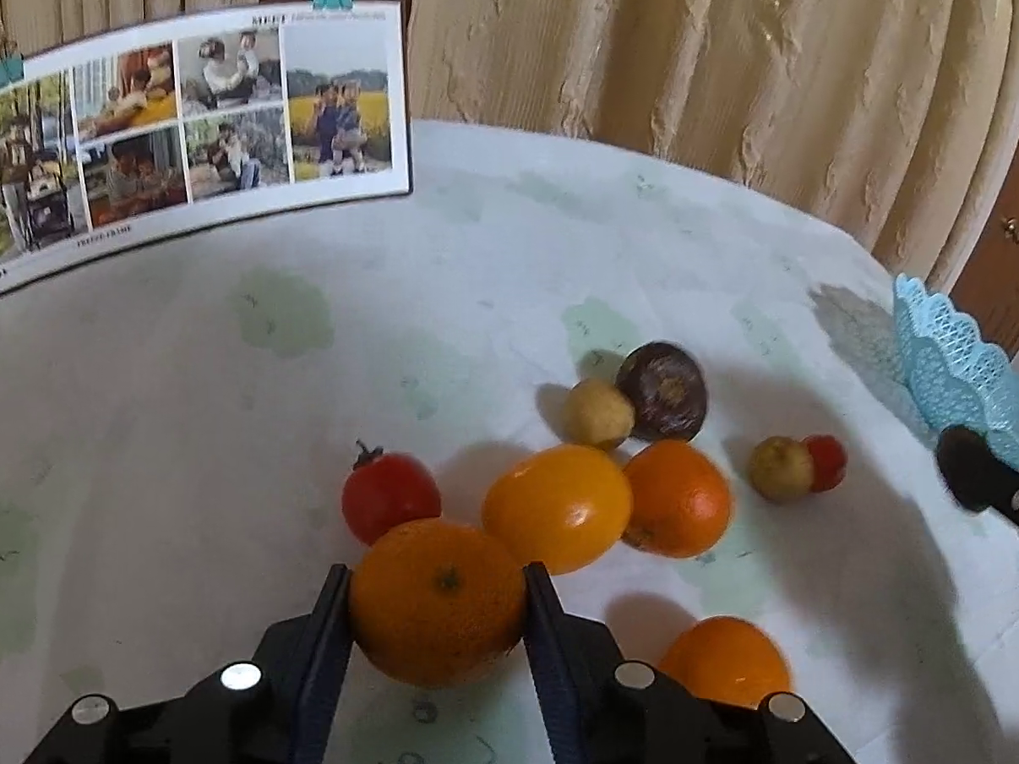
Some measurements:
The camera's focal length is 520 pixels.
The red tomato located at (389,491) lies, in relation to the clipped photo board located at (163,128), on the right side of it in the image.
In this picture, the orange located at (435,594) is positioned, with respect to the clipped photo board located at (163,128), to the right.
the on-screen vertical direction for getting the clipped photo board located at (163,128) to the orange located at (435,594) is down
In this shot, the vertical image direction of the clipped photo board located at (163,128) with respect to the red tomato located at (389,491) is up.
